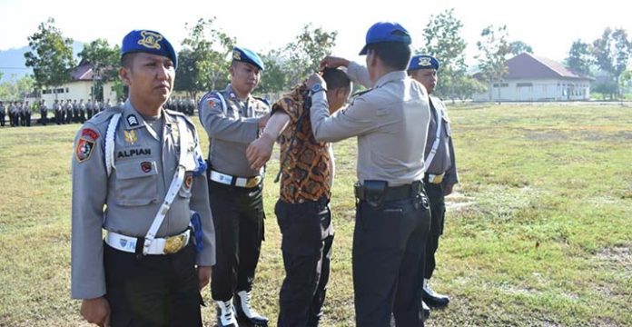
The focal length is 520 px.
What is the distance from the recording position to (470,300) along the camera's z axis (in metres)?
4.31

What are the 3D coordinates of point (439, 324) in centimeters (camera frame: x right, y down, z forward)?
(92, 120, 391)

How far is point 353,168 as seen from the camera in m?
11.9

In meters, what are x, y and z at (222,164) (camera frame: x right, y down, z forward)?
(-0.66, 0.01, 3.71)

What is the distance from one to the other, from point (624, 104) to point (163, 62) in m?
56.4

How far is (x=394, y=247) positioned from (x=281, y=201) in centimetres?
75

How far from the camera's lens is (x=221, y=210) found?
12.1 ft

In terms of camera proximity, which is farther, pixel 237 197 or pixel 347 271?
pixel 347 271

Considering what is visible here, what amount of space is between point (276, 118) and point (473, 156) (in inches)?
447

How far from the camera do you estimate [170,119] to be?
2.58 m

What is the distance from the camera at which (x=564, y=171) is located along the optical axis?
10.8 metres

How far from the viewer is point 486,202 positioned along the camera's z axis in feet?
26.2

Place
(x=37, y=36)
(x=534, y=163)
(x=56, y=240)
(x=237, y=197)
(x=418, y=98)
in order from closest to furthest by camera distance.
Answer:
(x=418, y=98) < (x=237, y=197) < (x=56, y=240) < (x=534, y=163) < (x=37, y=36)

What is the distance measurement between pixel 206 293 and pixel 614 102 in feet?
212

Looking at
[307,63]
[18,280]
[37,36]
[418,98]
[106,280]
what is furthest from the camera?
[307,63]

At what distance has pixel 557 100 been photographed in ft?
224

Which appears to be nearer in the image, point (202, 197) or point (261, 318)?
point (202, 197)

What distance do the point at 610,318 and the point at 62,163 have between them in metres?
12.7

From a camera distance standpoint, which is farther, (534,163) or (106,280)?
(534,163)

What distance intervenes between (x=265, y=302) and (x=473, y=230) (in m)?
3.13

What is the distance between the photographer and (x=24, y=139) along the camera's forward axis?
68.3ft

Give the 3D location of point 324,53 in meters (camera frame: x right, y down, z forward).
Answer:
(0.74, -9.47, 45.03)

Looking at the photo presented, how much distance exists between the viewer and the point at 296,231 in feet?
10.0
